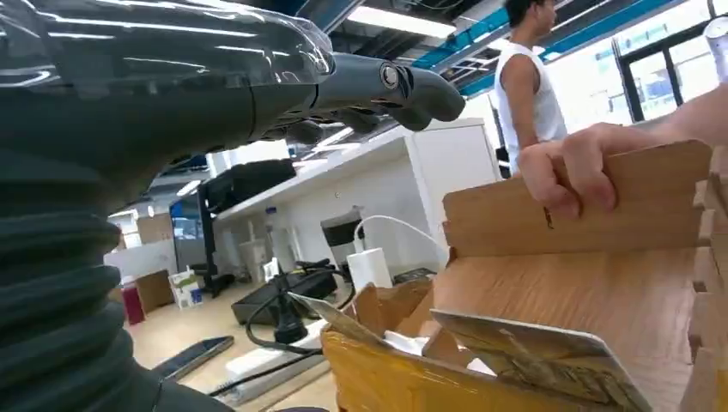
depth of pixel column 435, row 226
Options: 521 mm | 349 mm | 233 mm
521 mm

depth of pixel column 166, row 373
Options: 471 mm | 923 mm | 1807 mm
471 mm

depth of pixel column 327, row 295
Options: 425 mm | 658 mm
658 mm

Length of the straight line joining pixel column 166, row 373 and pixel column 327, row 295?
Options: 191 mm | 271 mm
271 mm

